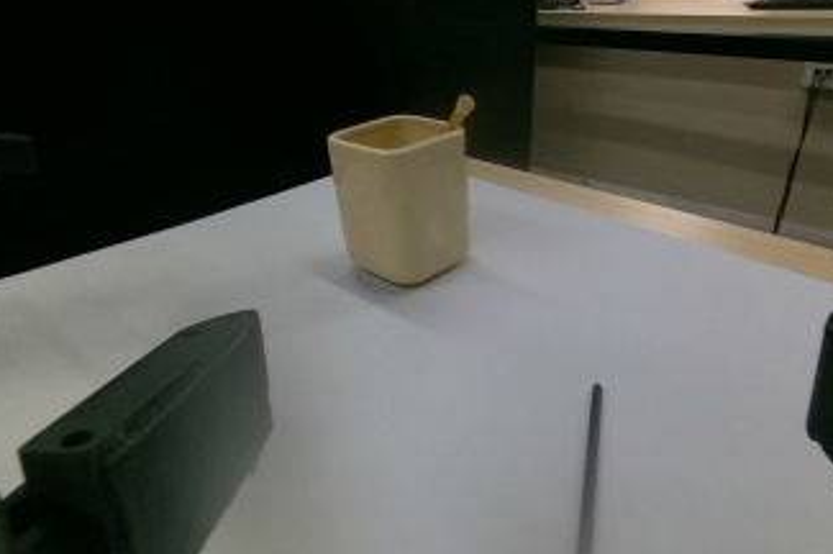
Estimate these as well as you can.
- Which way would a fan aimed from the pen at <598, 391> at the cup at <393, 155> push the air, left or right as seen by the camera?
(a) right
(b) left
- b
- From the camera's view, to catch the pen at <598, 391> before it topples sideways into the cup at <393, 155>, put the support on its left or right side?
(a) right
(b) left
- b
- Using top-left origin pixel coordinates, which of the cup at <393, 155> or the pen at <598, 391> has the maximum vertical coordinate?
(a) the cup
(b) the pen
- b
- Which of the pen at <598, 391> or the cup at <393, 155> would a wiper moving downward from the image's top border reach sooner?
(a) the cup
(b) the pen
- a
